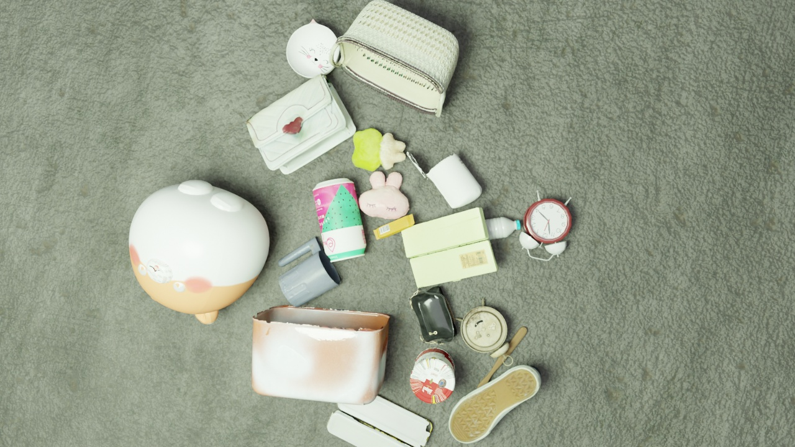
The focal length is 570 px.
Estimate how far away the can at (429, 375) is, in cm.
116.0
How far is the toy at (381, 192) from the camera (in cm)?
121.1
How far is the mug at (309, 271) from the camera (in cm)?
121.7
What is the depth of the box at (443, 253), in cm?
117.2
